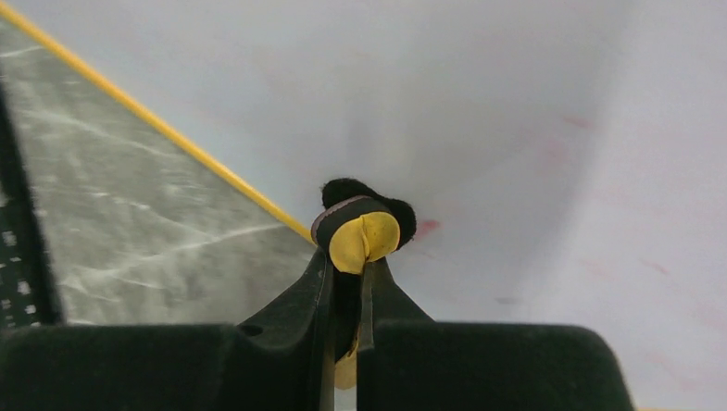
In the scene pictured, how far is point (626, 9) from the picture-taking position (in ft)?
0.578

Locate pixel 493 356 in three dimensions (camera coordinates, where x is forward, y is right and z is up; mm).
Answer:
(33, 11, -13)

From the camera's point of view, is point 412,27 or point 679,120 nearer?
point 412,27

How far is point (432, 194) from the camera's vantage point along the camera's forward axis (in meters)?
0.187

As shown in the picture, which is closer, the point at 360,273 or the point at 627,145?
the point at 360,273

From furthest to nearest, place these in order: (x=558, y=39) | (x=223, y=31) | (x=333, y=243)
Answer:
(x=558, y=39) > (x=223, y=31) > (x=333, y=243)

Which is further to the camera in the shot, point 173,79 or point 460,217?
point 460,217

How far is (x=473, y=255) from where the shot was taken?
201mm

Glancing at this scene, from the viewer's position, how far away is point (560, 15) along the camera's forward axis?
0.172 meters

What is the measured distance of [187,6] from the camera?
0.491 feet

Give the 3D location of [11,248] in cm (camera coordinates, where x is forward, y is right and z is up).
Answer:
(16.4, -14.3, -1.8)

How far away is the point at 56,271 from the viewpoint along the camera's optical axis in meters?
0.171

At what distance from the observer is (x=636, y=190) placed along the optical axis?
205mm

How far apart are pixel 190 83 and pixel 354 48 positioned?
6.6 cm

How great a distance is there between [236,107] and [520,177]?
133mm

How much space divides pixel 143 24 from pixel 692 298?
0.314 m

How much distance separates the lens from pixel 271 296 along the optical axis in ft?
0.623

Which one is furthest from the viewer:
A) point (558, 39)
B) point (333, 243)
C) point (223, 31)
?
point (558, 39)

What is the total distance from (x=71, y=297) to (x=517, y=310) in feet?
0.704

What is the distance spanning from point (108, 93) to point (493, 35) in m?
0.157

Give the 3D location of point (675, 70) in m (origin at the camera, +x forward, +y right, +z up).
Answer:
(0.189, 0.150, 0.065)

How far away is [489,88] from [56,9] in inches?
6.67

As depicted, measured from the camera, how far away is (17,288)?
169 mm
